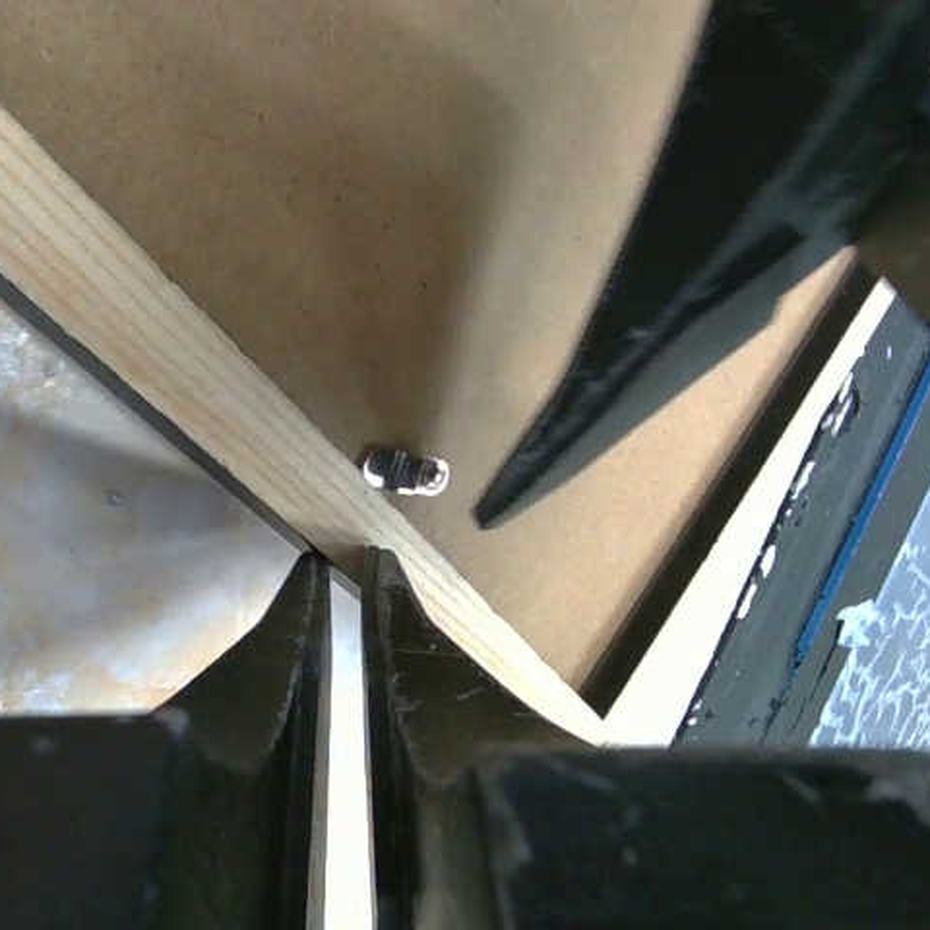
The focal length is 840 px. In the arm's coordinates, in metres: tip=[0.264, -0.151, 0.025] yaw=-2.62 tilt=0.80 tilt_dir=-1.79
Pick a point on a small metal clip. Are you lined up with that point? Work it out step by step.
Small metal clip: at (405, 471)
Where the gripper would land if it went straight down: (347, 573)
Gap right in the image ~ 0.019 m
Gap up in the image ~ 0.015 m
Image right, in the arm's axes = (cos(yaw), sin(yaw)) = (cos(-2.62), sin(-2.62)) = (-0.867, -0.498)
Image up, in the arm's axes = (-sin(yaw), cos(yaw)) = (0.498, -0.867)
Move = gap right * image right + gap up * image up = 0.019 * (-0.867, -0.498) + 0.015 * (0.498, -0.867) = (-0.009, -0.022) m
Target = tip + move = (0.264, -0.151) + (-0.009, -0.022) = (0.255, -0.173) m
Distance to move = sqrt((-0.009)**2 + (-0.022)**2) = 0.024 m
Lined up (within 0.02 m)? 0.024 >= 0.02, so no
